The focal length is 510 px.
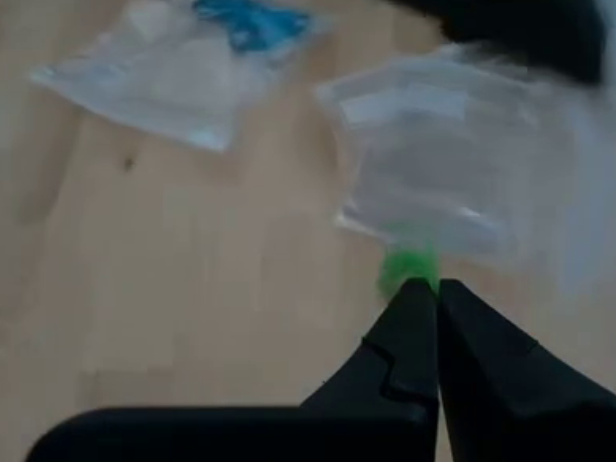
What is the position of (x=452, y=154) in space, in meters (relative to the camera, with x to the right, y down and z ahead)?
(0.095, -0.051, 0.330)

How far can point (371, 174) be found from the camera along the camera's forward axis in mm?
327

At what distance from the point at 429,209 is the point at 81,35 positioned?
0.300 m

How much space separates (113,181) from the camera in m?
0.340

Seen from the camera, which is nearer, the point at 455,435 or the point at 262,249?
the point at 455,435

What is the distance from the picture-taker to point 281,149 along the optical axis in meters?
0.343

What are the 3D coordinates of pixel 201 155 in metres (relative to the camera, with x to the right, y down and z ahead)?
(-0.067, -0.049, 0.345)

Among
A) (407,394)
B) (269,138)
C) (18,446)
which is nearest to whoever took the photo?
(407,394)

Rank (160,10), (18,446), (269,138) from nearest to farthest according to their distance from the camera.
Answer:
1. (18,446)
2. (269,138)
3. (160,10)

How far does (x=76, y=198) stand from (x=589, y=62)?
1.016ft

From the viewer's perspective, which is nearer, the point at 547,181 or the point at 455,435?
the point at 455,435

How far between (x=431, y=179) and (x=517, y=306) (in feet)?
0.313

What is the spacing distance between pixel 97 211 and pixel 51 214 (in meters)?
0.027

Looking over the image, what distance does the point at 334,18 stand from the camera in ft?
1.333

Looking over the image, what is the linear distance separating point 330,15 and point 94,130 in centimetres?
19.6

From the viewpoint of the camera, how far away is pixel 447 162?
32.7 centimetres

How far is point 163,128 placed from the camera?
0.359 metres

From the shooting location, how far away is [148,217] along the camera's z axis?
32.5 cm

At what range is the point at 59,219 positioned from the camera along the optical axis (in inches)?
12.96

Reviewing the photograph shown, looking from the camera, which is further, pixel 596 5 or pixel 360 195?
pixel 360 195

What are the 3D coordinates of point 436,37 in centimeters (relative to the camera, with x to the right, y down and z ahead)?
(10.0, -15.2, 38.7)

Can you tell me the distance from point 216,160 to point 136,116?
0.069 m

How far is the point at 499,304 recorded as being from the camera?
0.907ft
